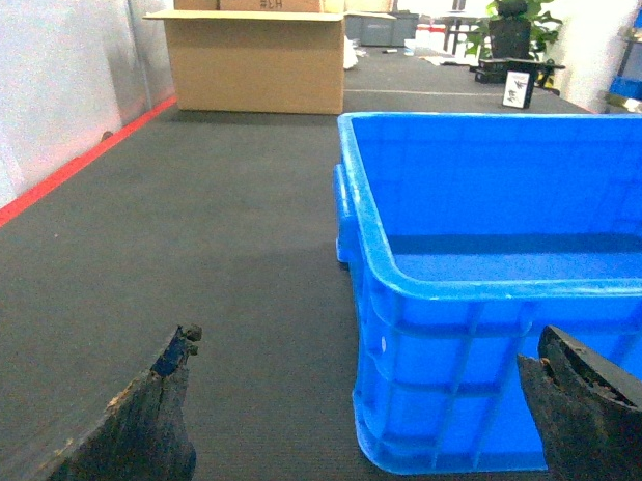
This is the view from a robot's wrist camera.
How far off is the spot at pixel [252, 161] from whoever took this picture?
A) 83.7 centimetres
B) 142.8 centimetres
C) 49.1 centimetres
A
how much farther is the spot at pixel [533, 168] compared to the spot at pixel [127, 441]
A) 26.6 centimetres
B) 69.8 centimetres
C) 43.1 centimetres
C
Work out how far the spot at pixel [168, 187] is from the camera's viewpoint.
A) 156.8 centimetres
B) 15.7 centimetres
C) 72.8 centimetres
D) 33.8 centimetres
C
